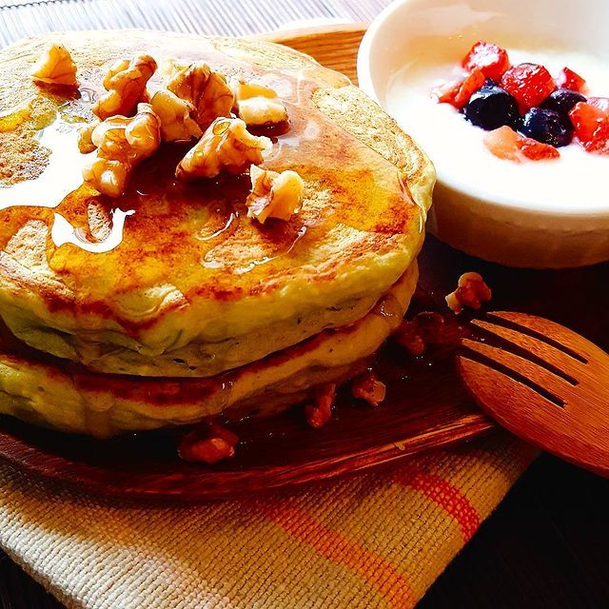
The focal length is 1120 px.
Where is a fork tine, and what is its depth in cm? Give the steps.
Position in the image: (523, 368)
Edge pixels: (463, 339), (572, 393)
Size in pixels = sqrt((572 - 463)^2 + (393 - 339)^2) = 122 px
Actual size ≈ 2.9 cm
Depth = focal length * actual size / size in pixels = 1120 * 2.9 / 122 = 26.6 cm
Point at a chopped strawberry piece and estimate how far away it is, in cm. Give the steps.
Position in the image: (518, 147)
Edge pixels: (484, 138), (559, 156)
Size in pixels = sqrt((559 - 484)^2 + (156 - 138)^2) = 77 px
Actual size ≈ 2.1 cm
Depth = focal length * actual size / size in pixels = 1120 * 2.1 / 77 = 30.5 cm
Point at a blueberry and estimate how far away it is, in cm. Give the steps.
Position in the image: (546, 127)
Edge pixels: (522, 119), (572, 135)
Size in pixels = sqrt((572 - 522)^2 + (135 - 119)^2) = 52 px
Actual size ≈ 1.4 cm
Depth = focal length * actual size / size in pixels = 1120 * 1.4 / 52 = 30.2 cm
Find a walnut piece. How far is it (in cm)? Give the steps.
Position in the image: (223, 150)
Edge pixels: (176, 169), (266, 137)
Size in pixels = sqrt((266 - 176)^2 + (169 - 137)^2) = 96 px
Actual size ≈ 2.1 cm
Depth = focal length * actual size / size in pixels = 1120 * 2.1 / 96 = 24.5 cm
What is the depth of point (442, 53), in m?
0.36
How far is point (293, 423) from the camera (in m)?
0.25
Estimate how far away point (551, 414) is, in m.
0.26
